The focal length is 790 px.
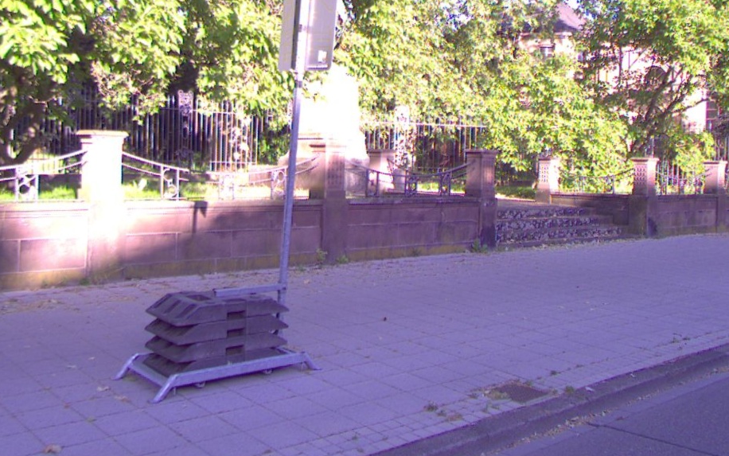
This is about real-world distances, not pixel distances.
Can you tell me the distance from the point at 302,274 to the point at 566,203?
848 cm

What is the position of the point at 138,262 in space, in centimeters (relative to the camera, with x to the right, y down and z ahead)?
(-236, 33, 824)

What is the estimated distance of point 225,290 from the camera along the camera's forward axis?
772cm

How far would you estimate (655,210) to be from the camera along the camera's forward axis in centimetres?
1511

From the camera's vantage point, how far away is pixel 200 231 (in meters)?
8.71

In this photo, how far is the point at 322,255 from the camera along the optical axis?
9.82 meters

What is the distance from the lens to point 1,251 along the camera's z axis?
734 centimetres

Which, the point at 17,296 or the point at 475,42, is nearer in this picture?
the point at 17,296

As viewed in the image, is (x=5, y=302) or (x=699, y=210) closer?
(x=5, y=302)

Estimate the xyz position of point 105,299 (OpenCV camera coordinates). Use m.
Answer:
(-2.30, 0.60, 7.04)

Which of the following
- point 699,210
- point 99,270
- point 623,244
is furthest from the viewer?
point 699,210

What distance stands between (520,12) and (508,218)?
24.2m

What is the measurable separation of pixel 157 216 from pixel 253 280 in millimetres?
1208

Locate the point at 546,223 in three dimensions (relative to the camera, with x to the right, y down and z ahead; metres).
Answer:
(3.21, -0.09, 14.05)

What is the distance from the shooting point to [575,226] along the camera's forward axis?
1404cm

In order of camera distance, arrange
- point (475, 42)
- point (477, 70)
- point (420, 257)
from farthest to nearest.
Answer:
point (477, 70) → point (475, 42) → point (420, 257)

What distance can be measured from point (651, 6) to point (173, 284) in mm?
14256

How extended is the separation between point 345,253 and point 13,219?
4065 millimetres

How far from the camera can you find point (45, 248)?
762 centimetres

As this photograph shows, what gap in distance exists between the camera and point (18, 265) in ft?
24.4

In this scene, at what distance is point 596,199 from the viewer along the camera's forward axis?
52.1 ft

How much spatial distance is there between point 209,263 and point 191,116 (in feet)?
41.3
